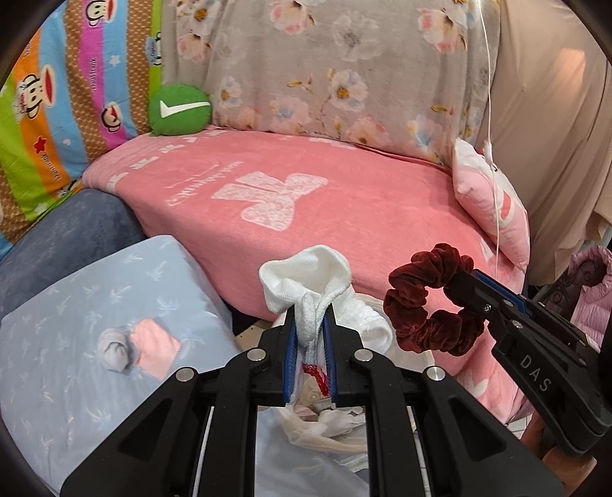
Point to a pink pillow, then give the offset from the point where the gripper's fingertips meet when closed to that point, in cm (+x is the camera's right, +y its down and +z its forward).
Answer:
(489,204), offset (46.9, -15.5, 35.0)

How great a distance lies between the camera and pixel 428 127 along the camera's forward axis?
73.1 centimetres

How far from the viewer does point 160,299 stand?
1.112ft

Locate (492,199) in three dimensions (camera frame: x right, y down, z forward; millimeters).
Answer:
(478, -134, 476)

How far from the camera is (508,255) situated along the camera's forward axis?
54.4cm

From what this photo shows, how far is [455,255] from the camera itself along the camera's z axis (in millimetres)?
137

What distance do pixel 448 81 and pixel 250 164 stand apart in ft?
2.504

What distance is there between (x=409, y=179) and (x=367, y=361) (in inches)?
29.34

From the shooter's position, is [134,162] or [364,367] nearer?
[364,367]

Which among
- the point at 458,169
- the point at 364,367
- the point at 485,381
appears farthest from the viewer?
the point at 458,169

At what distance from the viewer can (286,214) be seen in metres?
0.485

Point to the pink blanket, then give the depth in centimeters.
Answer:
[344,214], 51.1 centimeters

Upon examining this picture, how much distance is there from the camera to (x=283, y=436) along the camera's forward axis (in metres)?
0.213

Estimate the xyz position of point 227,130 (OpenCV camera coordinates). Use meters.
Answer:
(-0.413, -0.586, 1.001)

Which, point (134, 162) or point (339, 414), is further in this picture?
point (134, 162)

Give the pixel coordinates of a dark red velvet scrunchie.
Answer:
(428, 306)

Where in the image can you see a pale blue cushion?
(68,343)

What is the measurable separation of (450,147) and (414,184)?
0.269m

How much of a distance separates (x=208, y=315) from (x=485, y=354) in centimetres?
51.1

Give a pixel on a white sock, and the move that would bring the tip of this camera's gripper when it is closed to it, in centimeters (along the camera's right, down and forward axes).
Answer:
(306, 279), offset (-0.2, -1.9, -0.8)

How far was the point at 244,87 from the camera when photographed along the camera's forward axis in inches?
33.76

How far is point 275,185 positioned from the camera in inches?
22.80

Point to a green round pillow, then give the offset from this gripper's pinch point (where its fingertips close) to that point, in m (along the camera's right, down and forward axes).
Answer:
(180, 111), offset (-0.655, -0.728, 0.762)
